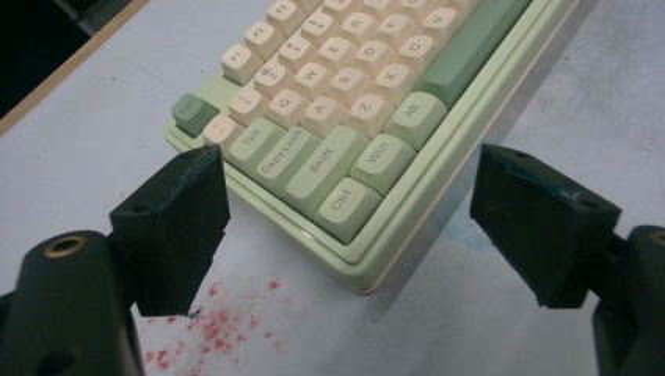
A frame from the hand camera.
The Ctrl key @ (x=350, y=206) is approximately 16 mm in width.
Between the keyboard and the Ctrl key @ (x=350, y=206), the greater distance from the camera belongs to the keyboard.
